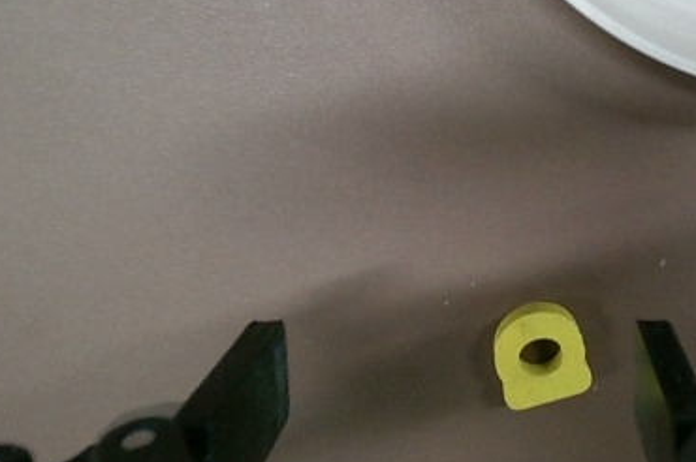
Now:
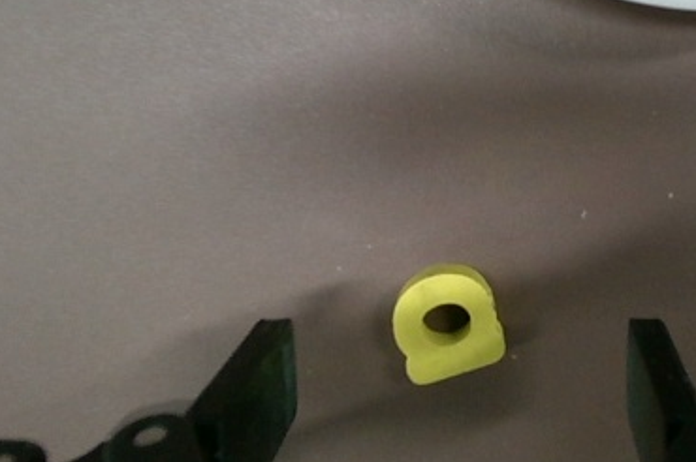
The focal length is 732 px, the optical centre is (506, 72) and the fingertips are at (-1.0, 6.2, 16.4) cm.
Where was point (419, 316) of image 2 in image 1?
[518, 349]
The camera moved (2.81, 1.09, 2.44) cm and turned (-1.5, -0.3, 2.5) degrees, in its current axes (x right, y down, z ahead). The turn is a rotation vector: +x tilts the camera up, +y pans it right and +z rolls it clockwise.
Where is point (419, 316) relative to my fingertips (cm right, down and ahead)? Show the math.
Same point in image 1: (518, 349)
Lens distortion: small
Corrected for the turn = (518, 349) rotated by (1.5, 0.3, -2.5) degrees = (533, 326)
Disparity in x = 533 - 419 = 114 px
Pixels from centre = 533 - 506 = 27 px
Depth = (focal length * move right - pixels from centre * move ahead) / disparity = (732 * 2.81 - 27 * 2.44) / 114 = (2056.92 - 65.88) / 114 = 1991.04 / 114 = 17.5 cm
Right of the camera = (x - centre x) * depth / focal length = (419 - 506) * 17.5 / 732 = -2.1 cm
Down from the camera = (y - centre y) * depth / focal length = (316 - 72) * 17.5 / 732 = 5.8 cm
From the fingertips = (right, down, depth) - fingertips = (-2.1, 5.8, 17.5) - (-1.0, 6.2, 16.4) = (-1.1, -0.4, 1.1) cm
Would closing now pinch that exact spot? maybe
